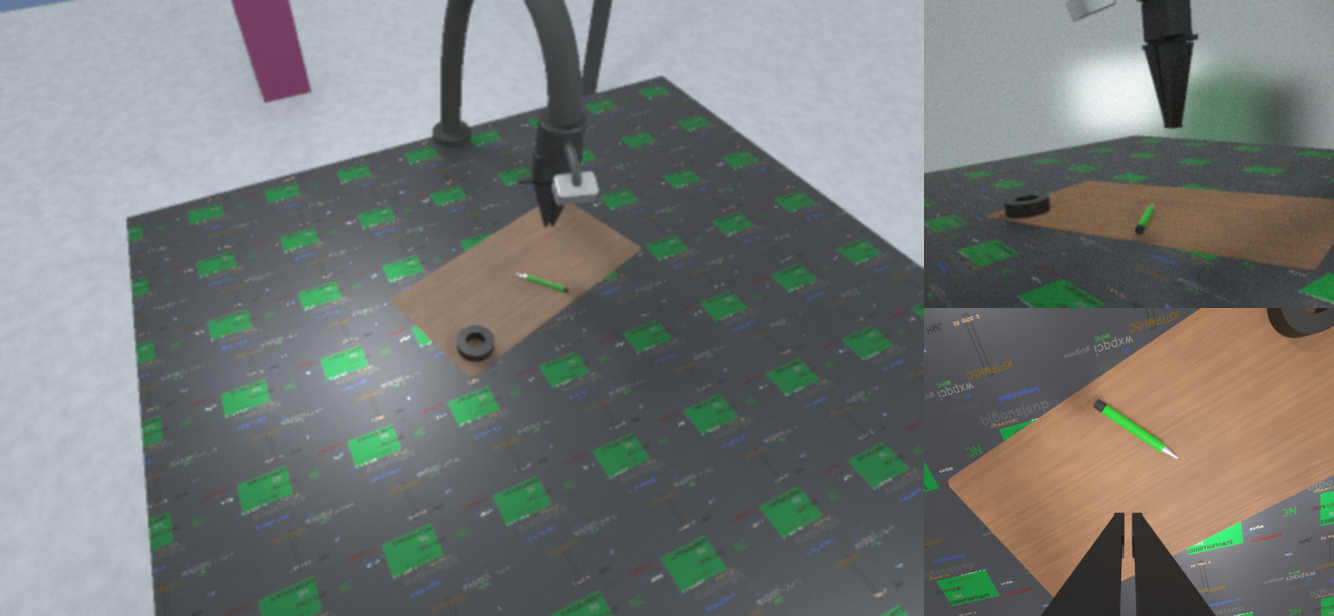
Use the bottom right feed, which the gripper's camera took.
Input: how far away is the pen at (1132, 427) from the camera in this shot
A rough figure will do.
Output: I'd estimate 23 centimeters.
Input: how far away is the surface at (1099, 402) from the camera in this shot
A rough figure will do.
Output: I'd estimate 22 centimeters.
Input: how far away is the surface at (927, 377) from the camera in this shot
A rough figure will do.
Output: I'd estimate 22 centimeters.
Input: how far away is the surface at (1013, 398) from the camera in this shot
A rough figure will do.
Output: I'd estimate 23 centimeters.
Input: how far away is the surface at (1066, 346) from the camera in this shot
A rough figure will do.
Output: I'd estimate 21 centimeters.
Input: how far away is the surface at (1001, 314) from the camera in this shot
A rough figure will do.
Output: I'd estimate 21 centimeters.
